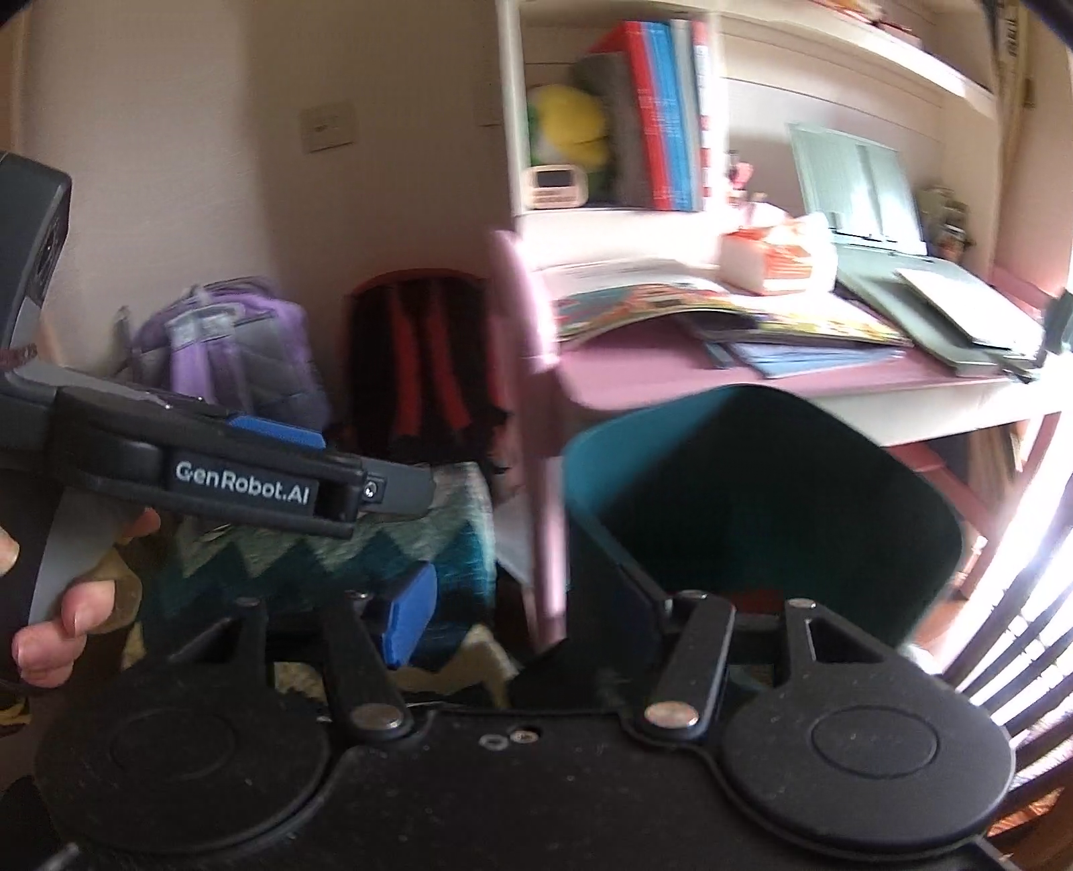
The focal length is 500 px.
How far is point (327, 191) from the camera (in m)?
0.731
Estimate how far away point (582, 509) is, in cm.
25.6
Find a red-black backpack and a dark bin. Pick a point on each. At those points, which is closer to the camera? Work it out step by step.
Red-black backpack: pixel (419, 349), depth ≈ 82.5 cm
Dark bin: pixel (724, 491), depth ≈ 40.2 cm
Compare the depths: 40.2 < 82.5
Closer: dark bin
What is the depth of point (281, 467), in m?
0.120
